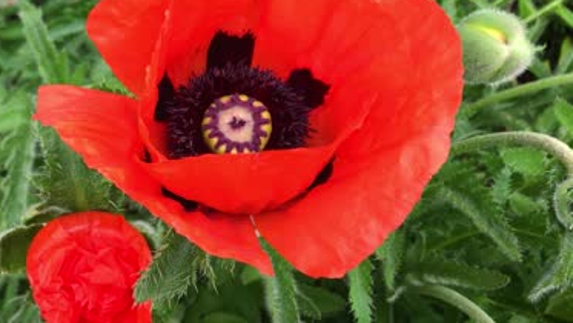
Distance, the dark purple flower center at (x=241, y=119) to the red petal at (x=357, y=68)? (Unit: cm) 5.0 centimeters
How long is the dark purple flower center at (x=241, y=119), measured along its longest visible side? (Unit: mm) 59 millimeters
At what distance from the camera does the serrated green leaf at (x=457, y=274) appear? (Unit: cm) 50.7 centimeters
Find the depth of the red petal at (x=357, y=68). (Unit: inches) 16.8 inches
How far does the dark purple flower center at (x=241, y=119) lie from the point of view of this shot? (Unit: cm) 45.9 centimeters
